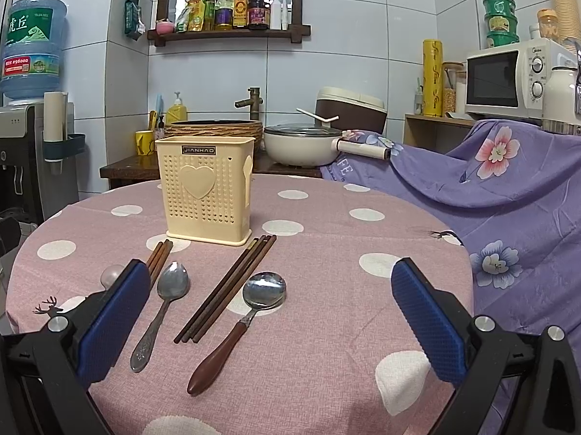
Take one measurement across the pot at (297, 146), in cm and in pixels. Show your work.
True span ≈ 12.6 cm
Edges: (325, 164), (327, 128)
Span in the image = √((327 - 325)² + (164 - 128)²) = 36 px
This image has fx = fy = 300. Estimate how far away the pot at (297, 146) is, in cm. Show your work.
Distance = focal length · true span / span in the image = 300 · 12.6 / 36 = 105.0 cm
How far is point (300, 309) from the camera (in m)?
0.29
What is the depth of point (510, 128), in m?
0.63
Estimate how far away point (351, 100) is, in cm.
114.8
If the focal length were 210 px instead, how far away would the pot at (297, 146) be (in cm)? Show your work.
Distance = focal length · true span / span in the image = 210 · 12.6 / 36 = 73.5 cm
